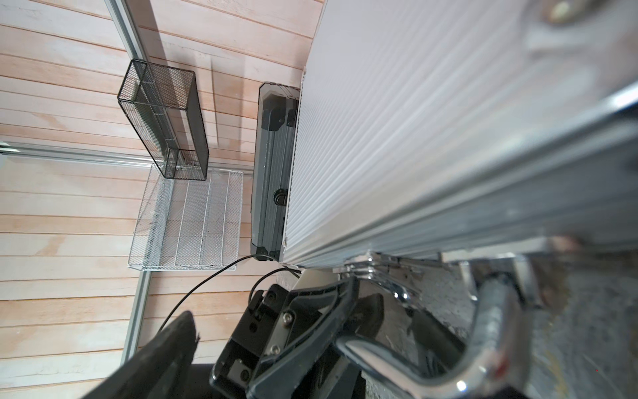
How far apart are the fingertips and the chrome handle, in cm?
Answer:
6.2 cm
